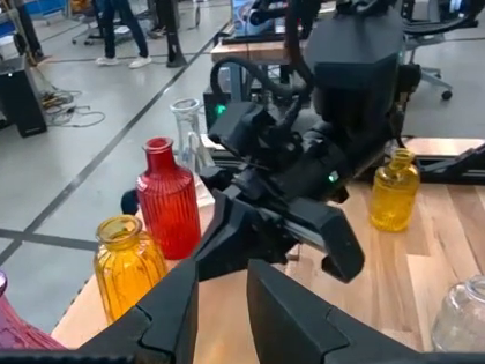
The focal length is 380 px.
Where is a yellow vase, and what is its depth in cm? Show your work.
Location: (396, 180)
Endpoints: (388, 230), (402, 149)
Size in the image = √((402 - 388)² + (230 - 149)²) = 82 px
Actual size ≈ 13.2 cm
Distance from the camera = focal length × actual size / size in the image = 380 × 13.2 / 82 = 61.2 cm
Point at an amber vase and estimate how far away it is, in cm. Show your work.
Location: (129, 266)
Endpoints: (96, 274), (163, 257)
Size in the image = √((163 - 96)² + (274 - 257)²) = 69 px
Actual size ≈ 5.3 cm
Distance from the camera = focal length × actual size / size in the image = 380 × 5.3 / 69 = 29.2 cm
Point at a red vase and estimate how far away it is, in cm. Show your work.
Location: (165, 188)
Endpoints: (140, 202), (195, 194)
Size in the image = √((195 - 140)² + (202 - 194)²) = 56 px
Actual size ≈ 5.6 cm
Distance from the camera = focal length × actual size / size in the image = 380 × 5.6 / 56 = 38.0 cm
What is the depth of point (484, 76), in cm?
335.8
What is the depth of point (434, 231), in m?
0.596
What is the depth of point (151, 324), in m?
0.067
